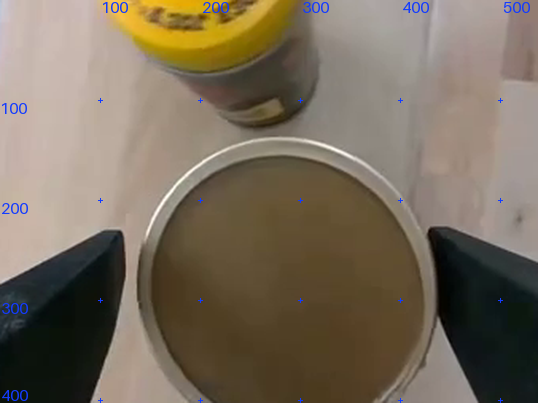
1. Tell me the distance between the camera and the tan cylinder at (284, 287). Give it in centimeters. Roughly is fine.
The depth is 10 cm.
